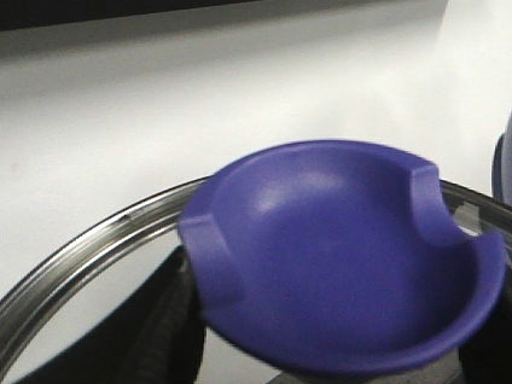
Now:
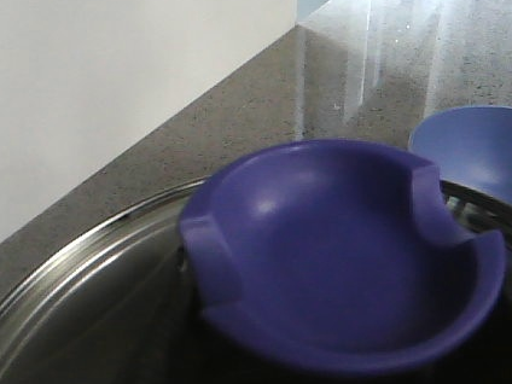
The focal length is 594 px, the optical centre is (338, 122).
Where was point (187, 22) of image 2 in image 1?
hidden
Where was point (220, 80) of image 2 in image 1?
out of view
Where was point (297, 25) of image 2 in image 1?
out of view
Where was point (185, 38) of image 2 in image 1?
hidden
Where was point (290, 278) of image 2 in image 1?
moved
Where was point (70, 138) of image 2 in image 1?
hidden
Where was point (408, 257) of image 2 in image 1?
moved
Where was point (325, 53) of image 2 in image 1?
out of view
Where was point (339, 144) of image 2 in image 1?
moved
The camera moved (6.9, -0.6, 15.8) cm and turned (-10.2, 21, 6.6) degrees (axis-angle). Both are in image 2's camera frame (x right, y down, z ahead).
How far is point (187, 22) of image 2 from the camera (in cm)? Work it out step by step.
Same point in image 1: hidden, so can't triangulate
Estimated depth ≈ 53.9 cm
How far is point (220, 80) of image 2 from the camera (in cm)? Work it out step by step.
Same point in image 1: out of view, so can't triangulate
Estimated depth ≈ 61.8 cm
